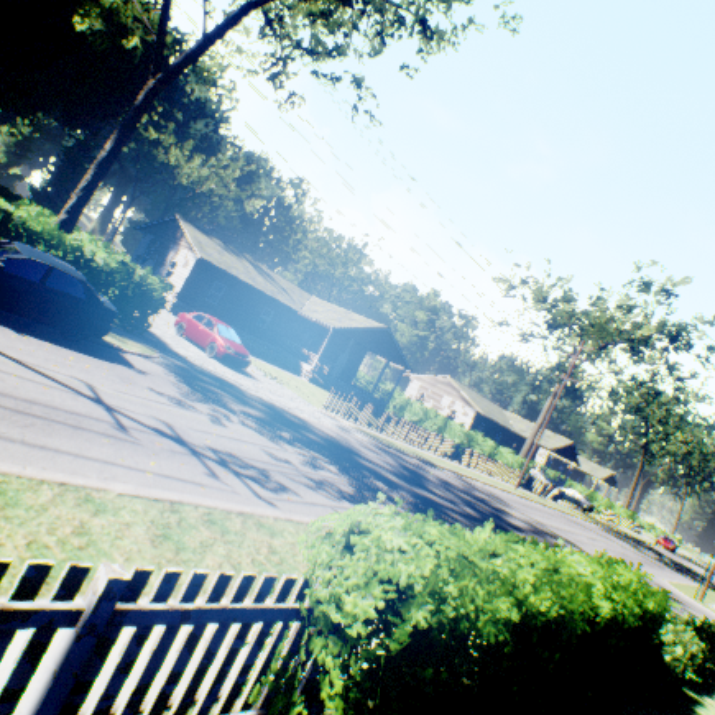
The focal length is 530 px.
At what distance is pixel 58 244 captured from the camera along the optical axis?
52.4 feet

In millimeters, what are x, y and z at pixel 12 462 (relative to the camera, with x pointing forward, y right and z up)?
(6152, -3996, -1188)

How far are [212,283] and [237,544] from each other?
1289 inches

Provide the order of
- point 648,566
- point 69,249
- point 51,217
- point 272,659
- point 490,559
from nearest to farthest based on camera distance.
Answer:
point 272,659 → point 490,559 → point 69,249 → point 51,217 → point 648,566

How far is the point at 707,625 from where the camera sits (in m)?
15.9

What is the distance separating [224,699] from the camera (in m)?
3.80

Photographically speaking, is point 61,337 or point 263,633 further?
point 61,337

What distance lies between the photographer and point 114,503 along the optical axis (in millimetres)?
6243

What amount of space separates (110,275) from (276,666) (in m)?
16.5

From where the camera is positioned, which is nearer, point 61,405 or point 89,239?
point 61,405

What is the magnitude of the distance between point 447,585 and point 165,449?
256 inches

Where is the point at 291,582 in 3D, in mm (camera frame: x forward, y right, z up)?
(3867, -465, -1548)

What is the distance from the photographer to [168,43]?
58.8ft

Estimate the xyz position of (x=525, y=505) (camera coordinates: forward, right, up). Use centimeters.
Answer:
(3286, 996, -861)

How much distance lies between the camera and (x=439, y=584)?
4031mm

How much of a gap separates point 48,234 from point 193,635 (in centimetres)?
1609

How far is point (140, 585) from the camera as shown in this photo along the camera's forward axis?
118 inches

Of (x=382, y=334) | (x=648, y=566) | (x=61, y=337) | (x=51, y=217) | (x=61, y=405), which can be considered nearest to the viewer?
(x=61, y=405)

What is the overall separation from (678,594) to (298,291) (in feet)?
111

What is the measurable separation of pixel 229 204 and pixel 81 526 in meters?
71.2

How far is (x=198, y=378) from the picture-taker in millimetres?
17269

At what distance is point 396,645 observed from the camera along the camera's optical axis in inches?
140
